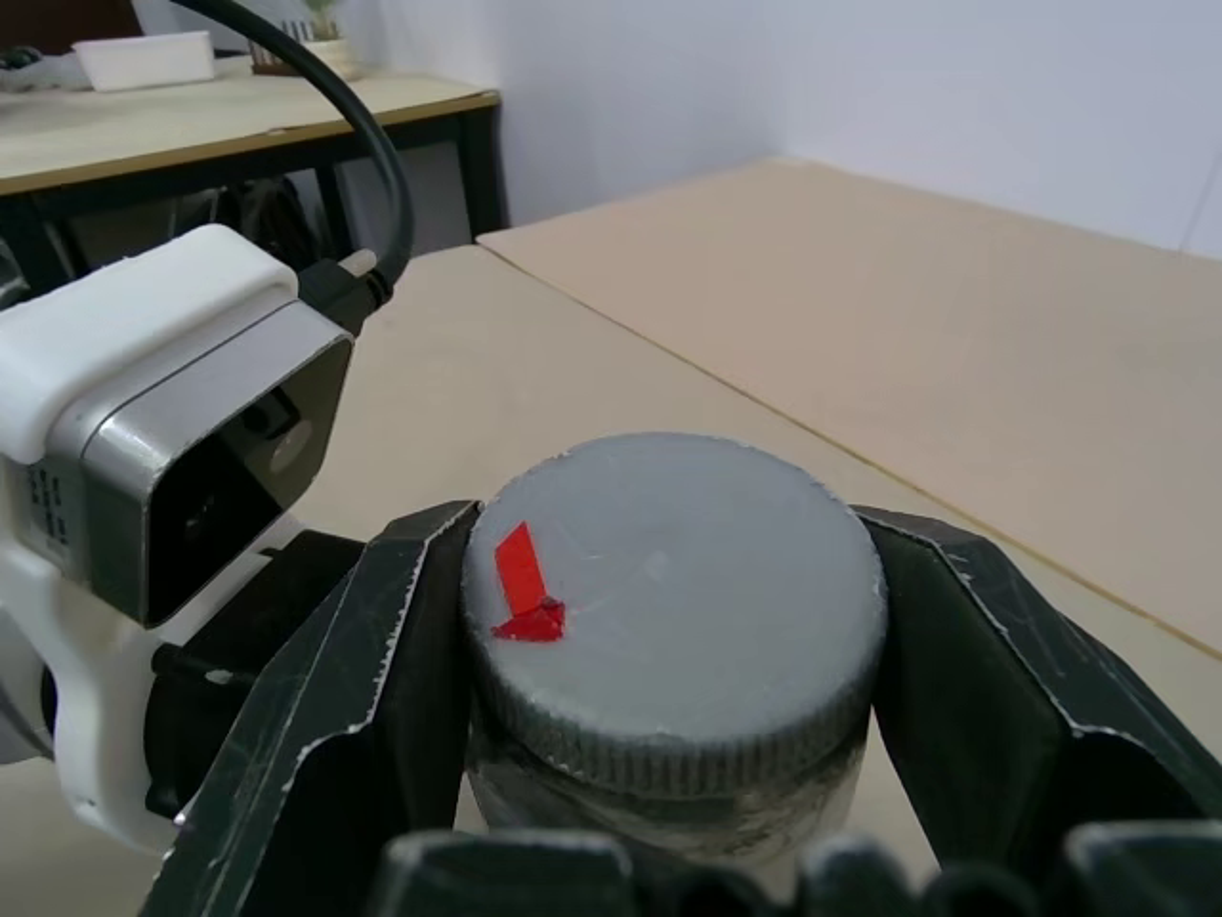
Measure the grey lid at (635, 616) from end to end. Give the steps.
Physical span ≈ 4.4 cm
Opposite edges: (466, 616), (884, 616)
Apparent span = 884 - 466 = 418 px
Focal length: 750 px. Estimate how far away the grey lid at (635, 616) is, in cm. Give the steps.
Distance from the camera = focal length * physical span / apparent span = 750 * 4.4 / 418 = 7.9 cm
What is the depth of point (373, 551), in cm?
8.0
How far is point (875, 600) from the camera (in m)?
0.08
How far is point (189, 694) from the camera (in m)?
0.13
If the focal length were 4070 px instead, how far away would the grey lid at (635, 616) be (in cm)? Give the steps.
Distance from the camera = focal length * physical span / apparent span = 4070 * 4.4 / 418 = 42.8 cm
